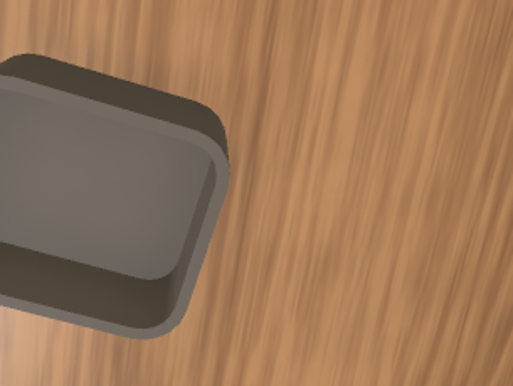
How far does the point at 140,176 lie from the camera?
43.9 cm

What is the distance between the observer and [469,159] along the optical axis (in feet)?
1.49

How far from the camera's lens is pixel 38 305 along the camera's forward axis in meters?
0.40

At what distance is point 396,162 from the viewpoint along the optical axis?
1.481ft

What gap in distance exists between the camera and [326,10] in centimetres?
41.2

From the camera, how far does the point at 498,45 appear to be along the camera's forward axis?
1.402 feet

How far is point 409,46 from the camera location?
1.390ft

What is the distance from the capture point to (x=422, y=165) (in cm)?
45.3

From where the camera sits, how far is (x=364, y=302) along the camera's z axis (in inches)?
19.20
